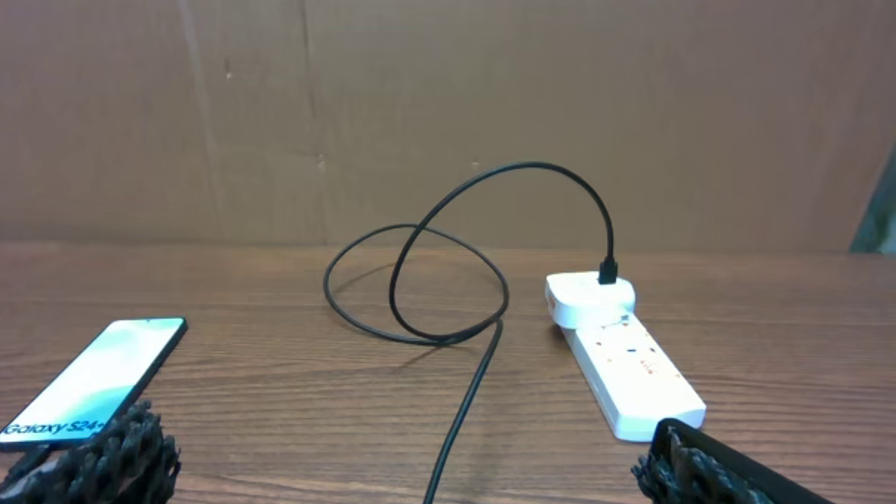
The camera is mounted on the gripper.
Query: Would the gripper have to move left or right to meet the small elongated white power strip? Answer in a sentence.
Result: The small elongated white power strip lies to the gripper's right.
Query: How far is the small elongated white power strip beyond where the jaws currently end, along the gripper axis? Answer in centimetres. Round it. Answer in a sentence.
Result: Projected onto the approach axis, the distance from the fingertips to the small elongated white power strip comes to 20 cm.
